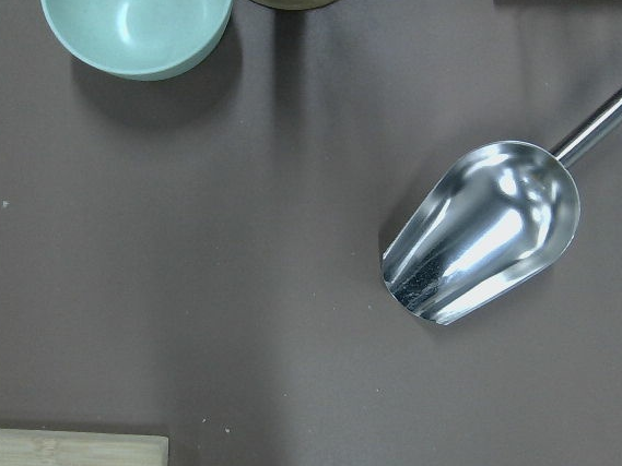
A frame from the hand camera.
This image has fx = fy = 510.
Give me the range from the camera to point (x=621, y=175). 392 millimetres.
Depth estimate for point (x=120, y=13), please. Estimated at 399 millimetres.
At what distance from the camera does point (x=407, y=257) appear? About 371 millimetres.
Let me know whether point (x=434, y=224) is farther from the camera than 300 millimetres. Yes.
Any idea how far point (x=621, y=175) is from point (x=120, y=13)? Best guess: 412 millimetres.
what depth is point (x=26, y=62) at 407 millimetres, roughly.
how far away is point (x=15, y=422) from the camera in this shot Looks like 386 millimetres.
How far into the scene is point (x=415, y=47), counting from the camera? Around 402 millimetres.
